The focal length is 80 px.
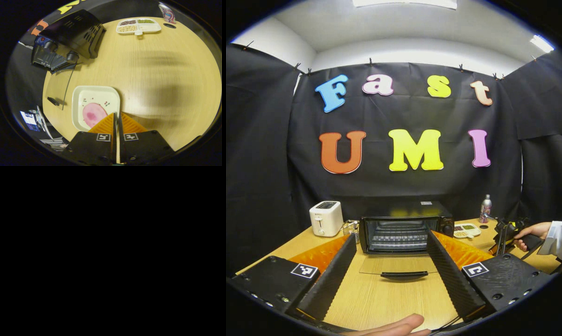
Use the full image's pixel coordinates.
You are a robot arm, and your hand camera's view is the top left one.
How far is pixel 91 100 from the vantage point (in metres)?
0.19

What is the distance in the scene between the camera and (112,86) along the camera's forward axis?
181 mm

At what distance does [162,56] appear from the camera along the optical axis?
14.1cm

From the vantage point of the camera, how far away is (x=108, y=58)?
21.3 cm

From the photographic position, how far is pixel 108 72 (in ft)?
0.65

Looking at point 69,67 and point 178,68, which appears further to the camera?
point 69,67

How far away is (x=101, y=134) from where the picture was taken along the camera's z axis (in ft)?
0.21

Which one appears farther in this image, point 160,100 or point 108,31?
point 108,31

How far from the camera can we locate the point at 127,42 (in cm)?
19.9

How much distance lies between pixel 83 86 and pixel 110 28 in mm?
320

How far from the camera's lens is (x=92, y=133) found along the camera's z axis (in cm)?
6.6

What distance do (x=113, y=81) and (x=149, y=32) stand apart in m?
0.23

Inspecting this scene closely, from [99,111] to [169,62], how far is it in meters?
0.22

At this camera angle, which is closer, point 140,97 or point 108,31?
point 140,97

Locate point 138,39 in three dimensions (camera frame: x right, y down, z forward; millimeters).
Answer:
(84, -159, 185)

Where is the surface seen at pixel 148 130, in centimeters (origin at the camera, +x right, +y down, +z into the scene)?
(7.8, 11.7, 11.4)

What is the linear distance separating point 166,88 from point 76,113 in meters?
0.26
